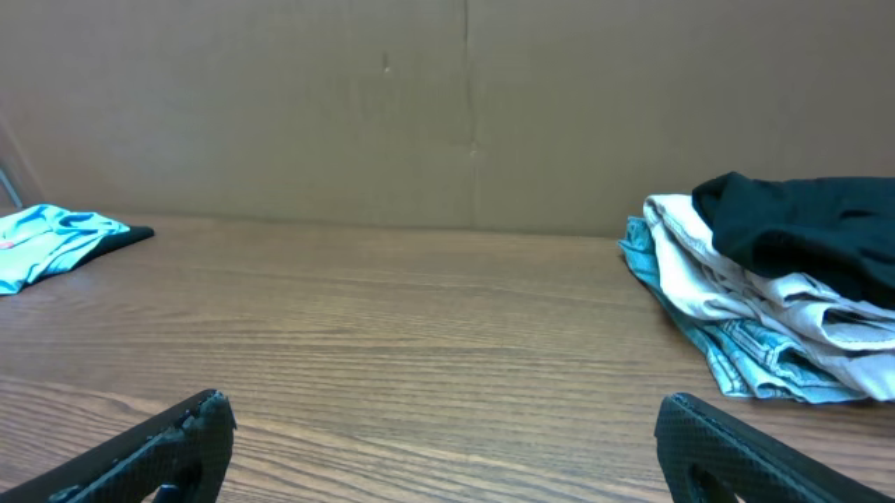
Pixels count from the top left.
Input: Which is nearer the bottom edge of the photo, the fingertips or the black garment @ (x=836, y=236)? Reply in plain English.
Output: The fingertips are nearer the bottom of the photo than the black garment @ (x=836, y=236).
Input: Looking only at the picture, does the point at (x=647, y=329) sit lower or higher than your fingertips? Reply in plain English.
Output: The point at (x=647, y=329) is higher in the picture.
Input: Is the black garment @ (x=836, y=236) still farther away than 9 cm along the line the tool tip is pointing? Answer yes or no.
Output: Yes
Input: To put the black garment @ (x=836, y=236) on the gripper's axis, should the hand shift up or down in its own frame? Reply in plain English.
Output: In gripper coordinates, the vertical direction toward the black garment @ (x=836, y=236) is down.
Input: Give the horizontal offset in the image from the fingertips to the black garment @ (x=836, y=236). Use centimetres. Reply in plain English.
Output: With respect to the gripper tips, the lateral displacement of the black garment @ (x=836, y=236) is 25.9 cm right.
